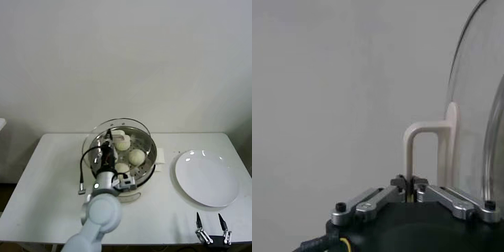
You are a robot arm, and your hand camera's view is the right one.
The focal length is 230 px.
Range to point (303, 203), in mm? 592 millimeters.
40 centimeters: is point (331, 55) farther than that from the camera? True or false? true
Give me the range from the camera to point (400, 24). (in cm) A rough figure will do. The depth is 52 centimeters.
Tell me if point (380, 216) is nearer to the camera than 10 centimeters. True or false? false
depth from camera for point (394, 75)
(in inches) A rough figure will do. 21 inches.
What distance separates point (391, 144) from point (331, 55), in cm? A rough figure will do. approx 26 centimeters
